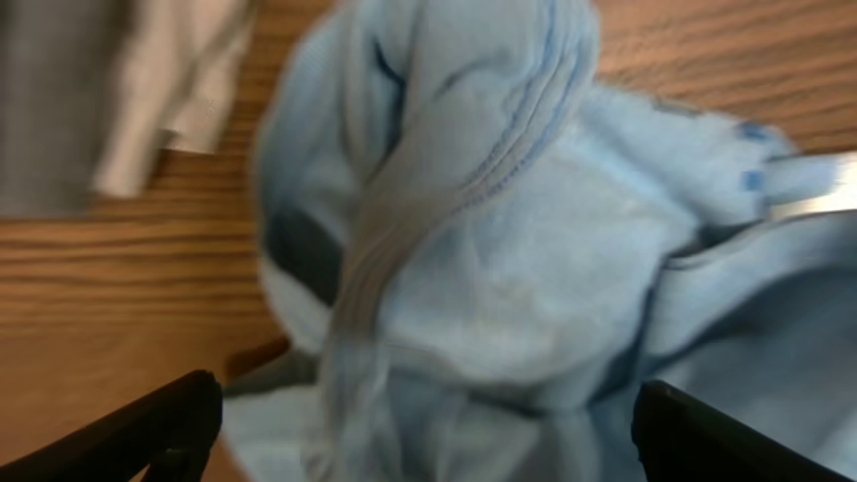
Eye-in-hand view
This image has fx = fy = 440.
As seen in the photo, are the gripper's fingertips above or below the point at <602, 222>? Below
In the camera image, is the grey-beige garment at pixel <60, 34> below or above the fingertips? Above
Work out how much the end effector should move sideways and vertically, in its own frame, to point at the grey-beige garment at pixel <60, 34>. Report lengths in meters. Left: 0.086 meters / up: 0.072 meters
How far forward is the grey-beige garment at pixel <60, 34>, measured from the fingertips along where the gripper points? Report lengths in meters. Approx. 0.042 meters
